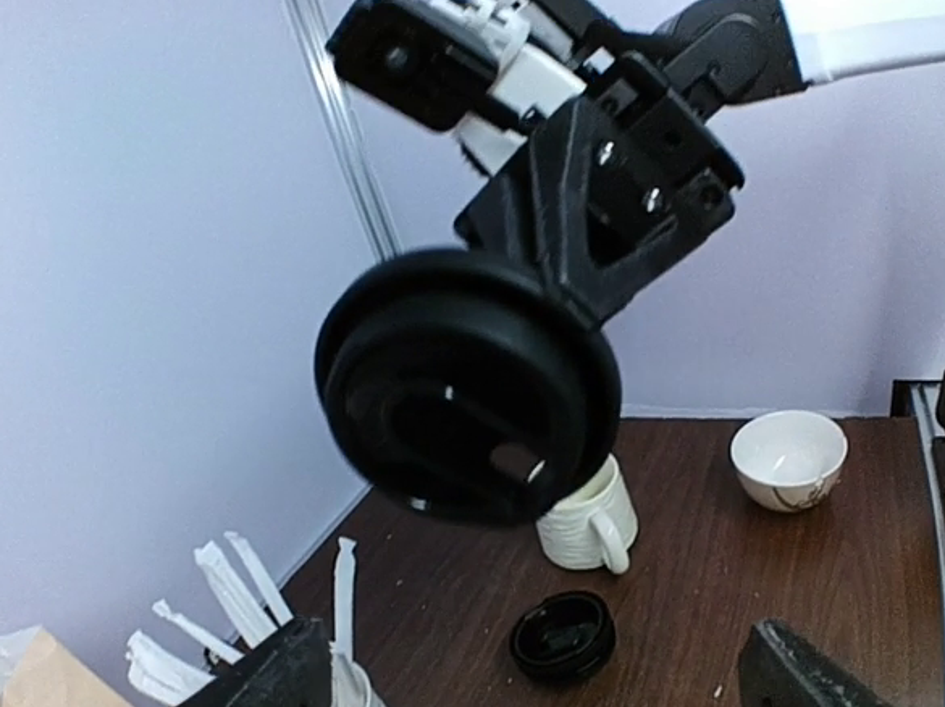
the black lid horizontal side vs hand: right
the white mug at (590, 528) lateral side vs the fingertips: right
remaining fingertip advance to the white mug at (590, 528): 0.319 meters
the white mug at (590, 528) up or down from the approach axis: down
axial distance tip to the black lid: 0.229 meters
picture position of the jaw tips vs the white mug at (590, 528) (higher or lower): lower
